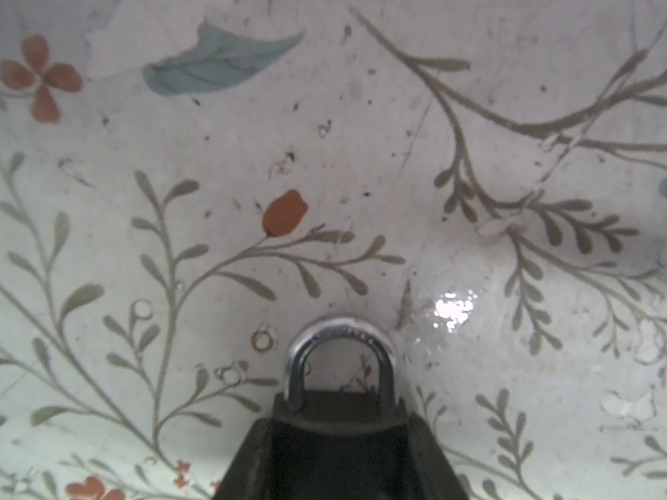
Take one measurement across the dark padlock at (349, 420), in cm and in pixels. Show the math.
True span: about 3.1 cm
Edge pixels: (274, 420), (408, 420)
Span in pixels = 408 - 274 = 134 px
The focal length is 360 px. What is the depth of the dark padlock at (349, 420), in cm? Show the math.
Distance = focal length * true span / span in pixels = 360 * 3.1 / 134 = 8.3 cm
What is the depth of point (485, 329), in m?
0.088
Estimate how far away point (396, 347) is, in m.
0.089
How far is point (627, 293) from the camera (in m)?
0.086
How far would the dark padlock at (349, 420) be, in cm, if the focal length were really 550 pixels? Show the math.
Distance = focal length * true span / span in pixels = 550 * 3.1 / 134 = 12.7 cm
